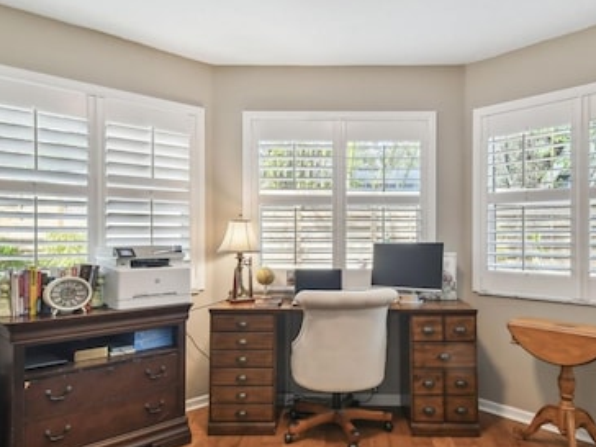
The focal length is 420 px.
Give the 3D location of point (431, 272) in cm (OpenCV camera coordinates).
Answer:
(91, 33, 274)

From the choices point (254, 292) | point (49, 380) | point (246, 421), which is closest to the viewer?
point (49, 380)

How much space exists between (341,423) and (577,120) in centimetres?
234

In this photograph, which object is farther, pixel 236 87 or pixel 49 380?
pixel 236 87

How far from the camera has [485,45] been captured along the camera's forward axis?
105 inches

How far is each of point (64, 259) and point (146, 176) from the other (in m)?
0.71

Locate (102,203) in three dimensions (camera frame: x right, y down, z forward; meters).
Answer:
(-1.21, -0.12, 2.78)

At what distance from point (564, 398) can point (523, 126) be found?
1698mm

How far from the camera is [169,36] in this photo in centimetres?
279

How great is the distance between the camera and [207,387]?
10.3 feet

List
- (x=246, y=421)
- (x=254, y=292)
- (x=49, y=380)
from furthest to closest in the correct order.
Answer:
1. (x=254, y=292)
2. (x=246, y=421)
3. (x=49, y=380)

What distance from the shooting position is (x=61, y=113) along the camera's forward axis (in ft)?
8.67

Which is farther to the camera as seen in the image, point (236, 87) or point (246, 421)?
point (236, 87)

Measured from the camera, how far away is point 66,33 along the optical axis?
2683 millimetres

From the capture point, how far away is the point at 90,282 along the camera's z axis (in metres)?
2.44

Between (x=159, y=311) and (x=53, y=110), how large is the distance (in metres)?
1.34

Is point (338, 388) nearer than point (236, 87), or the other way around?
point (338, 388)

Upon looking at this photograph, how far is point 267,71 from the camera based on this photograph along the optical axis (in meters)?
3.17

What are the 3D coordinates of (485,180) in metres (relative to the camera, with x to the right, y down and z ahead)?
(1.34, -0.30, 2.85)

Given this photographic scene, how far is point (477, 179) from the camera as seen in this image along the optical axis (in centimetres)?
288

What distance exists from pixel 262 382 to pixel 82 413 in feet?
3.11

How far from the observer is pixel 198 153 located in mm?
3135

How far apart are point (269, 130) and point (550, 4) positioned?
194 centimetres
